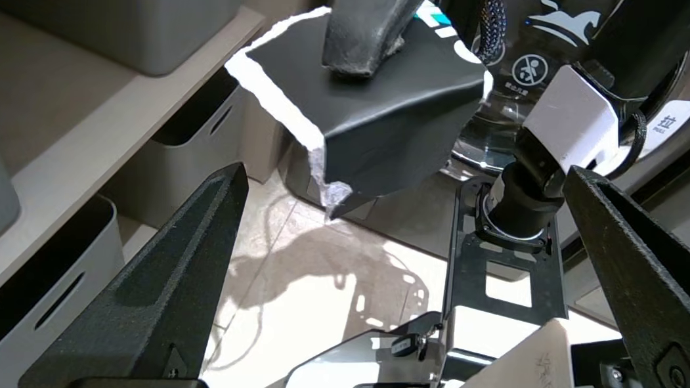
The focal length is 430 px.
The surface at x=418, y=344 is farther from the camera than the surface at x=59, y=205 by 0.092 m.
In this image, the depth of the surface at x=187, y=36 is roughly 0.632 m.
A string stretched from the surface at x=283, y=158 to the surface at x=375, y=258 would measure 0.351 m.
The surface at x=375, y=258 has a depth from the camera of 1.102 m.
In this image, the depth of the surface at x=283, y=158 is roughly 1.124 m.
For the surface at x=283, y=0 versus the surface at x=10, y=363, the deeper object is the surface at x=283, y=0.
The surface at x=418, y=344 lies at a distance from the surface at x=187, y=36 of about 0.547 m.
